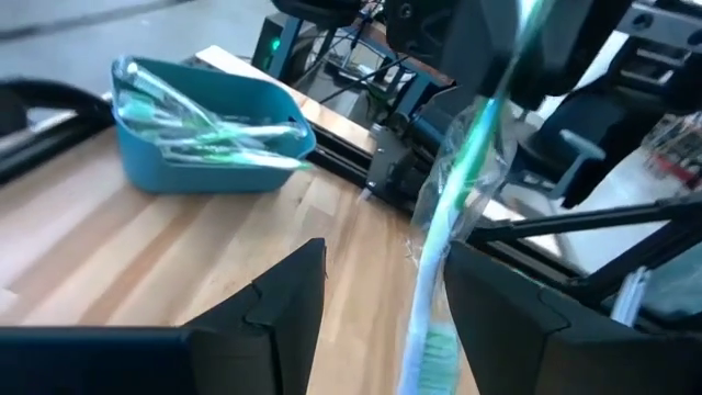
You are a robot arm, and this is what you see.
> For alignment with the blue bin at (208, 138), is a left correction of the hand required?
yep
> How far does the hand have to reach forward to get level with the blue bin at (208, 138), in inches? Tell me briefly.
11.7 inches ahead.
